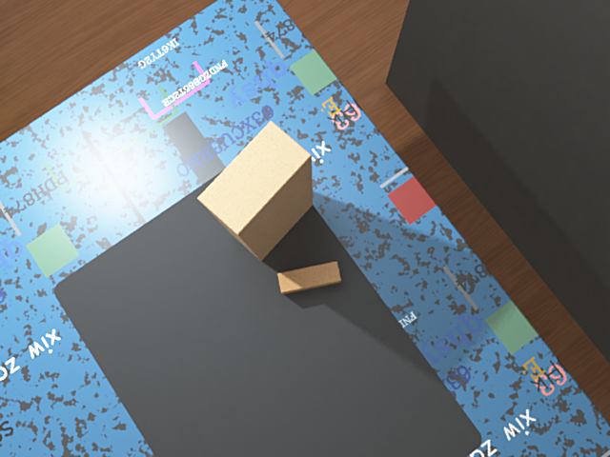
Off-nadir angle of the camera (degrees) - 10°
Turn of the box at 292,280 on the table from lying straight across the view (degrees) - 12°
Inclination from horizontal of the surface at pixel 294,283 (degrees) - 0°
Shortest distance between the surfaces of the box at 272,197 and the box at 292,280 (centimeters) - 2.7 cm
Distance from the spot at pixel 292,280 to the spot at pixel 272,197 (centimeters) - 17.3 cm
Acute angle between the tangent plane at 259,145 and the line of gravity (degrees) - 90°
